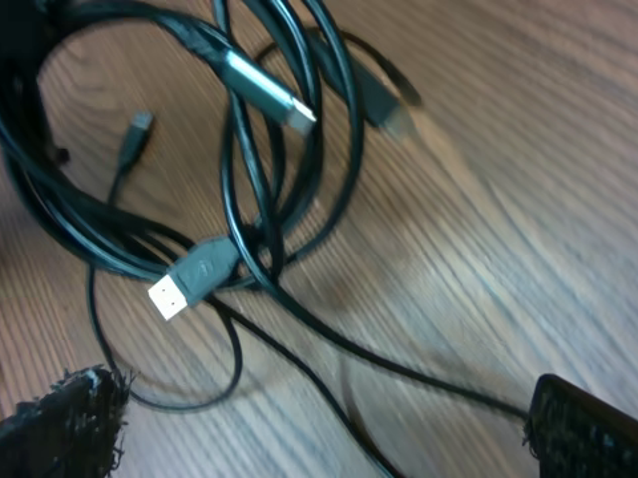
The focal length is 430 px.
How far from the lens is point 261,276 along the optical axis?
14.8 centimetres

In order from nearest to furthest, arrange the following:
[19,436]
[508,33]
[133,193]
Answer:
[19,436], [508,33], [133,193]

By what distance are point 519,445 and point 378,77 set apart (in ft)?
0.719

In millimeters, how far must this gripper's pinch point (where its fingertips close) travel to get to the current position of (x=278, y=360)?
165

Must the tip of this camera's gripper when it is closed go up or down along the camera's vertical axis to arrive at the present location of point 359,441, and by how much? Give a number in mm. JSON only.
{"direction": "down", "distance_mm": 73}

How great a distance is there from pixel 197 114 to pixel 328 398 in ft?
0.704

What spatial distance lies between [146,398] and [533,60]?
0.311m

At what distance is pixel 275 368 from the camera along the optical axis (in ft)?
0.830

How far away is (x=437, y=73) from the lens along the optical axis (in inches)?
10.08

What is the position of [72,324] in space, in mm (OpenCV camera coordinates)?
(-176, 61, 313)

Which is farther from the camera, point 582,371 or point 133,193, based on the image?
point 133,193

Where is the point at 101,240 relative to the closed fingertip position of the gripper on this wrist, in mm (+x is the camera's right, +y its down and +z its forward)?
(-85, -34, 69)

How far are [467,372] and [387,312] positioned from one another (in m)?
0.051

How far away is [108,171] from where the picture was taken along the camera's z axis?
1.090ft

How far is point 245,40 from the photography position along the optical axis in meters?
0.312

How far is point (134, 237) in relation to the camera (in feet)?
0.574

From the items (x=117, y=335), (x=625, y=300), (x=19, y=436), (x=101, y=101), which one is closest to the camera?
(x=19, y=436)

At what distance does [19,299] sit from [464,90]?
353mm

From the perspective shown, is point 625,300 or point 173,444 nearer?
point 625,300

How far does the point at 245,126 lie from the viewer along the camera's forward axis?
0.126m

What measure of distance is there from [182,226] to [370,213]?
0.131 m

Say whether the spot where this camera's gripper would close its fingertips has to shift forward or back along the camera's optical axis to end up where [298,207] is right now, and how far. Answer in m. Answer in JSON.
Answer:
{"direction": "forward", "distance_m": 0.046}

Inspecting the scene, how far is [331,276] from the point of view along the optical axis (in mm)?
253

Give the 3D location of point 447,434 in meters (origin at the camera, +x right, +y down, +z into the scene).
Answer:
(0.065, 0.099, 0.214)

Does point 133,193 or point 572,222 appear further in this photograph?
point 133,193

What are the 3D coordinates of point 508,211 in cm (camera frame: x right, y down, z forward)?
(10.1, -1.5, 22.6)

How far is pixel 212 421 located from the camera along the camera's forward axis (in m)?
0.260
